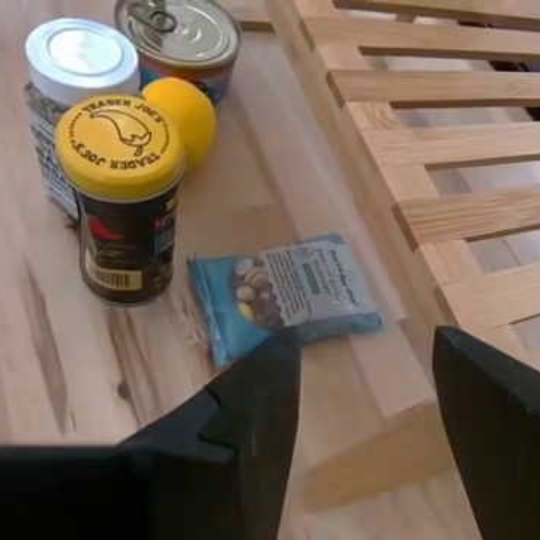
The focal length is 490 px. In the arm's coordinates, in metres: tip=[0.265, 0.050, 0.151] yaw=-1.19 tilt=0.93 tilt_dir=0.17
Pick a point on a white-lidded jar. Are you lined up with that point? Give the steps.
White-lidded jar: pixel (83, 57)
Spot straight below the gripper: (257, 470)
Error right in the image ≈ -0.106 m
Error up in the image ≈ 0.147 m
Image right, in the arm's axes = (cos(yaw), sin(yaw)) = (cos(-1.19), sin(-1.19)) = (0.372, -0.928)
Image up, in the arm's axes = (-sin(yaw), cos(yaw)) = (0.928, 0.372)
Move = error right · image right + error up · image up = -0.106 · (0.372, -0.928) + 0.147 · (0.928, 0.372) = (0.097, 0.153) m
Goal = tip + move = (0.265, 0.050) + (0.097, 0.153) = (0.362, 0.203) m
Length of the move = √(0.097² + 0.153²) = 0.181 m
Lined up (within 0.02 m)? 0.181 ≥ 0.02, so no
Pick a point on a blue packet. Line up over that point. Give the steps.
Blue packet: pixel (293, 285)
Spot straight below the gripper: (257, 470)
Error right in the image ≈ 0.009 m
Error up in the image ≈ 0.099 m
Image right, in the arm's axes = (cos(yaw), sin(yaw)) = (cos(-1.19), sin(-1.19)) = (0.372, -0.928)
Image up, in the arm's axes = (-sin(yaw), cos(yaw)) = (0.928, 0.372)
Move = error right · image right + error up · image up = 0.009 · (0.372, -0.928) + 0.099 · (0.928, 0.372) = (0.095, 0.028) m
Goal = tip + move = (0.265, 0.050) + (0.095, 0.028) = (0.360, 0.078) m
Length of the move = √(0.095² + 0.028²) = 0.099 m
Already lined up (within 0.02 m)? 0.099 ≥ 0.02, so no
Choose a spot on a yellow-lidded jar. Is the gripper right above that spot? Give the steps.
Yellow-lidded jar: pixel (116, 134)
Spot straight below the gripper: (257, 470)
Error right in the image ≈ -0.084 m
Error up in the image ≈ 0.106 m
Image right, in the arm's axes = (cos(yaw), sin(yaw)) = (cos(-1.19), sin(-1.19)) = (0.372, -0.928)
Image up, in the arm's axes = (-sin(yaw), cos(yaw)) = (0.928, 0.372)
Move = error right · image right + error up · image up = -0.084 · (0.372, -0.928) + 0.106 · (0.928, 0.372) = (0.067, 0.117) m
Goal = tip + move = (0.265, 0.050) + (0.067, 0.117) = (0.332, 0.167) m
Length of the move = √(0.067² + 0.117²) = 0.135 m
Lined up (within 0.02 m)? 0.135 ≥ 0.02, so no
